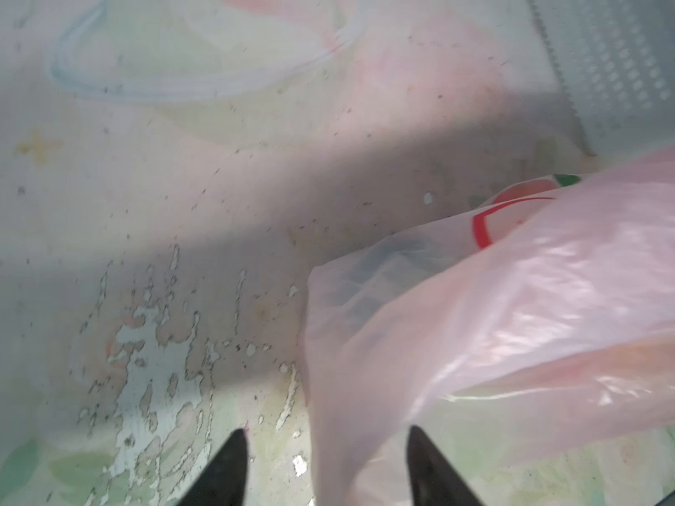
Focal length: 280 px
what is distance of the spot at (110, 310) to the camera 171 millimetres.
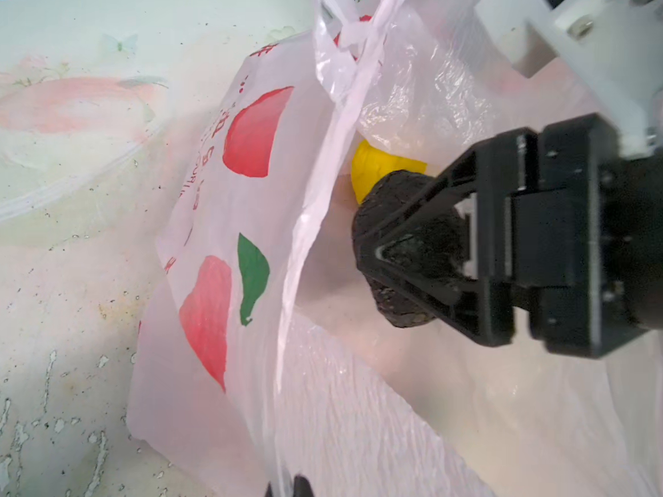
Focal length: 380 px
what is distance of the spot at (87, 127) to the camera 362 millimetres.
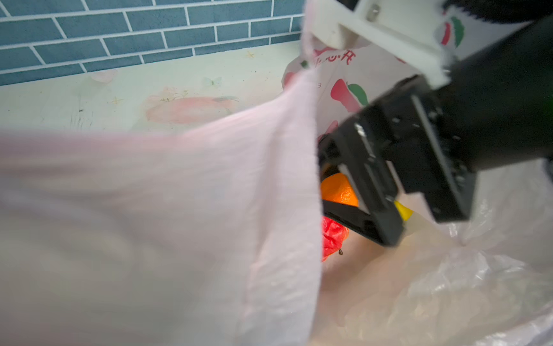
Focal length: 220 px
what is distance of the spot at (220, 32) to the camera 567 millimetres.
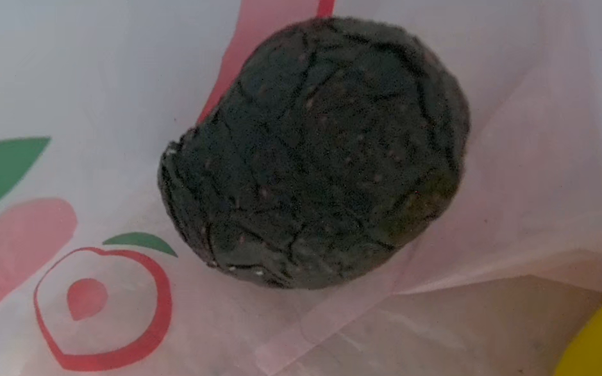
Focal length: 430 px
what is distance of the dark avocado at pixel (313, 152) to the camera 96 millimetres.
